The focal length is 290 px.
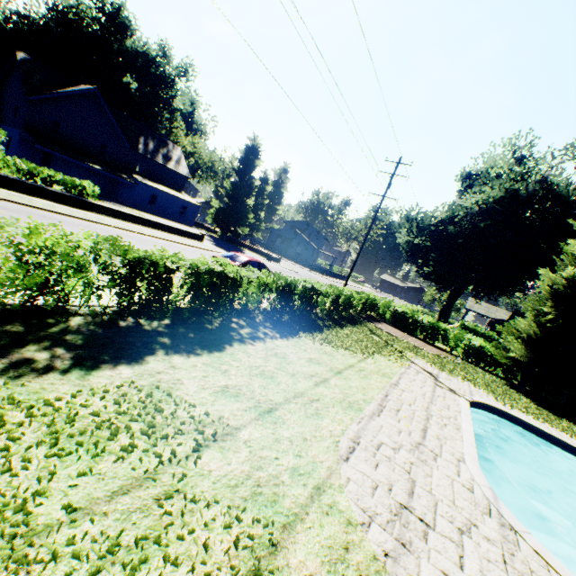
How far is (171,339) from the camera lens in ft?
22.5

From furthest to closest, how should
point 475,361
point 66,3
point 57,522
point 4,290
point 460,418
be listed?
point 66,3
point 475,361
point 460,418
point 4,290
point 57,522

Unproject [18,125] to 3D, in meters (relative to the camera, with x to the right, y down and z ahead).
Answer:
(-28.21, -17.00, 30.14)

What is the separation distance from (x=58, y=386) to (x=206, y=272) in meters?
4.54

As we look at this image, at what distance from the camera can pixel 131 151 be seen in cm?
3866

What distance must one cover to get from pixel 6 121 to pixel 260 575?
4757 centimetres

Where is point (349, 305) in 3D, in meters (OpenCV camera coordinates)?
(4.25, 1.21, 19.88)

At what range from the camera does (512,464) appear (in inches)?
484

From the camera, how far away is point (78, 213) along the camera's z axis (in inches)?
679

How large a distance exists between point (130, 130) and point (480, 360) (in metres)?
48.8

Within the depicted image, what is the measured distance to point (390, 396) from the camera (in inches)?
348

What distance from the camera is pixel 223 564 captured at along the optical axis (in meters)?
2.84

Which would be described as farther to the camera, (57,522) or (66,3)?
(66,3)

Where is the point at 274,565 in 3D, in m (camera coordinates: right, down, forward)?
(-0.15, 2.90, 3.01)

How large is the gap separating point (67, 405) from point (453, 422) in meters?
9.76

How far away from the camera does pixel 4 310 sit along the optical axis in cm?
526

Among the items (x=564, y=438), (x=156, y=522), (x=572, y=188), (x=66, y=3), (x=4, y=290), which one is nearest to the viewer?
(x=156, y=522)

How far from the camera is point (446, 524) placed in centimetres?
455

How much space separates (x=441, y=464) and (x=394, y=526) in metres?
2.78

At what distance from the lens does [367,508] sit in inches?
167

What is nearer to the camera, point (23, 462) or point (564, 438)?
point (23, 462)

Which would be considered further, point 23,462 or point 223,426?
point 223,426

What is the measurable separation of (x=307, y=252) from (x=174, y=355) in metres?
58.2
